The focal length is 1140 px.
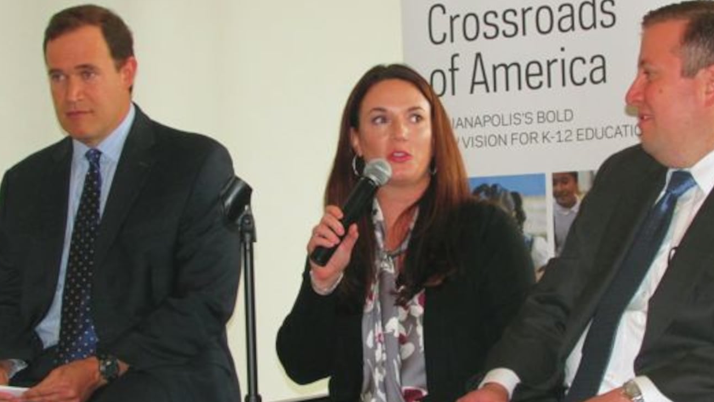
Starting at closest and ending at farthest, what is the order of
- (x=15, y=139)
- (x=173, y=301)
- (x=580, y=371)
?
(x=580, y=371) < (x=173, y=301) < (x=15, y=139)

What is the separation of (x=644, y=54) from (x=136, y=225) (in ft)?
4.99

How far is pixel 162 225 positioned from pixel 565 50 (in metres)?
1.36

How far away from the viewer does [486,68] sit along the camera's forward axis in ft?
12.2

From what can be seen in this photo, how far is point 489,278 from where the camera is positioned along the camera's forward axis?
3.03 meters

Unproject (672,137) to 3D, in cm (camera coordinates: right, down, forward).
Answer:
(75, -15, 270)

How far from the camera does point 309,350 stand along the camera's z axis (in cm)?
316

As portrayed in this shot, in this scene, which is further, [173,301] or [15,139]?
[15,139]

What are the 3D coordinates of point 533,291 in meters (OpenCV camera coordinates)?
(0.45, 0.23, 2.92)

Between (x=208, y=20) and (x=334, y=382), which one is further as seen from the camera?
(x=208, y=20)

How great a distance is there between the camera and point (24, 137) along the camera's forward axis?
4268 mm

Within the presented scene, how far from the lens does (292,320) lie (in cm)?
315

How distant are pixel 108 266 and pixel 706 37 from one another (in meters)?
1.77

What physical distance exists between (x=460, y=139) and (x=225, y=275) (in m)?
0.94

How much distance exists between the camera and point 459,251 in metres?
3.04

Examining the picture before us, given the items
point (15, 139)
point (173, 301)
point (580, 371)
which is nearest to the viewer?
point (580, 371)

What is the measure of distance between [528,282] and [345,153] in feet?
2.19

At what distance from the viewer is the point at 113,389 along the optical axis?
3094 mm

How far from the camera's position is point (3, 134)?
423 centimetres

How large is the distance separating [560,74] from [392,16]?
1094mm

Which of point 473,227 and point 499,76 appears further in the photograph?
point 499,76

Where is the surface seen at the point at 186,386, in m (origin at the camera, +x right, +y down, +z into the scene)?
(-0.47, 0.52, 3.16)

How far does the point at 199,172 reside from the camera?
133 inches
